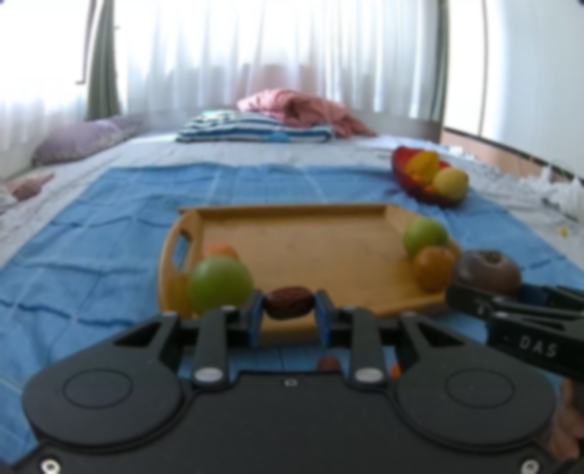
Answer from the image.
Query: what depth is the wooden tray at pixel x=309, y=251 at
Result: In camera coordinates, the wooden tray at pixel x=309, y=251 has a depth of 351 mm.
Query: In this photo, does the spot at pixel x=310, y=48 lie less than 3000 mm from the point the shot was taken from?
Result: Yes
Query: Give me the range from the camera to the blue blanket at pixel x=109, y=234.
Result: The camera depth at the blue blanket at pixel x=109, y=234 is 353 mm.
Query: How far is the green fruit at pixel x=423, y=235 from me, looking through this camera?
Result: The green fruit at pixel x=423, y=235 sits 311 mm from the camera.
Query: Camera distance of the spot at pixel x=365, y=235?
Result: Looking through the camera, the spot at pixel x=365, y=235 is about 398 mm away.
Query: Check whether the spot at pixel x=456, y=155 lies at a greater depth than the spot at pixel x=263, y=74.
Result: No
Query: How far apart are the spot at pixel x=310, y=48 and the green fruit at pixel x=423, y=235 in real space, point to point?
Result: The distance separating the spot at pixel x=310, y=48 and the green fruit at pixel x=423, y=235 is roughly 1647 mm.
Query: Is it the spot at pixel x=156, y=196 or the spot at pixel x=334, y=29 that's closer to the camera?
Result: From the camera's viewpoint, the closer of the spot at pixel x=156, y=196 and the spot at pixel x=334, y=29 is the spot at pixel x=156, y=196.
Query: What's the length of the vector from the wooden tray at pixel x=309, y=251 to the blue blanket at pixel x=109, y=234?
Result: The 3D distance between the wooden tray at pixel x=309, y=251 and the blue blanket at pixel x=109, y=234 comes to 304 mm.
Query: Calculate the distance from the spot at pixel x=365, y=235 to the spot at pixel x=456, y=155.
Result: The direct distance between the spot at pixel x=365, y=235 and the spot at pixel x=456, y=155 works out to 1245 mm.
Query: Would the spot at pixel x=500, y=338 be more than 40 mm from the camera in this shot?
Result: Yes
